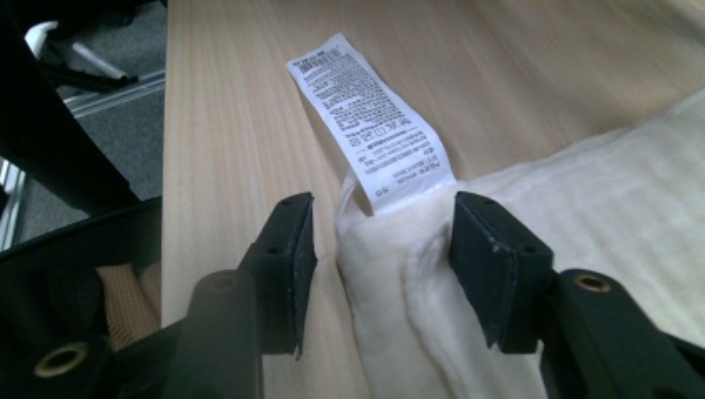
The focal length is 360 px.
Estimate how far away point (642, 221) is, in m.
0.109
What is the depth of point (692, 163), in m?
0.115
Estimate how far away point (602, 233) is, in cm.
10.9
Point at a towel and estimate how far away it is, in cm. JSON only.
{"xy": [599, 216], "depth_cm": 11.1}
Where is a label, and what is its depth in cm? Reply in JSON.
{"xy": [366, 117], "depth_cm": 14.1}
